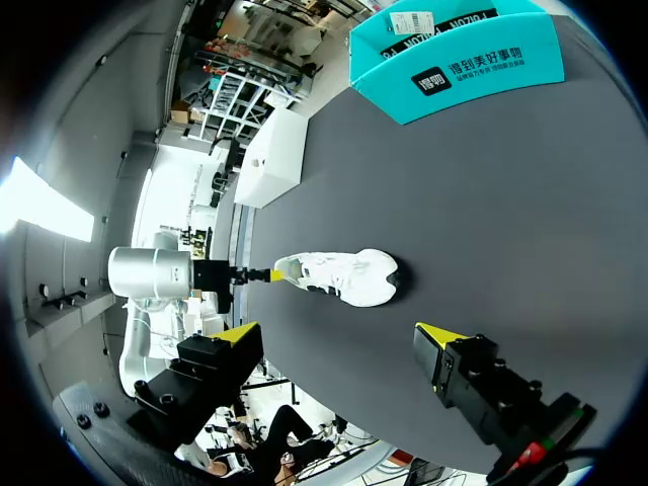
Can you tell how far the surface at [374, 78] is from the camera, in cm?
approx. 27.0 centimetres
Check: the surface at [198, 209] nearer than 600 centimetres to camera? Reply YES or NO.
YES
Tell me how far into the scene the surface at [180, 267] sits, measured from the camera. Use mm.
approx. 315 millimetres
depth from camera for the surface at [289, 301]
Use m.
approx. 0.664 metres
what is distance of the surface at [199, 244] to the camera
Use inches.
approx. 136.5 inches
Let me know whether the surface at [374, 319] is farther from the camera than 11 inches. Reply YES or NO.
YES
